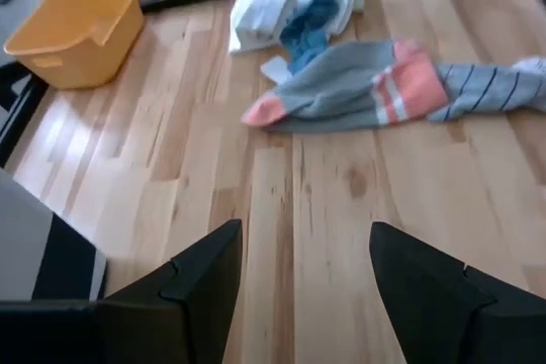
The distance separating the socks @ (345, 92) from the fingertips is 11.9 inches.
